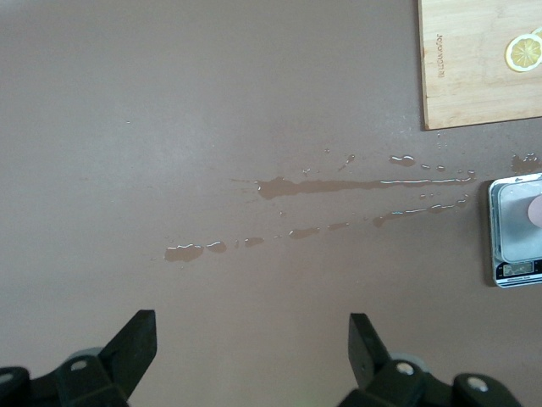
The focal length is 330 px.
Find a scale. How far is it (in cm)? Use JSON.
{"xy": [514, 231], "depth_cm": 57.2}
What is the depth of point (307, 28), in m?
0.560
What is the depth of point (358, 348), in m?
0.135
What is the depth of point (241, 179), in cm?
60.0
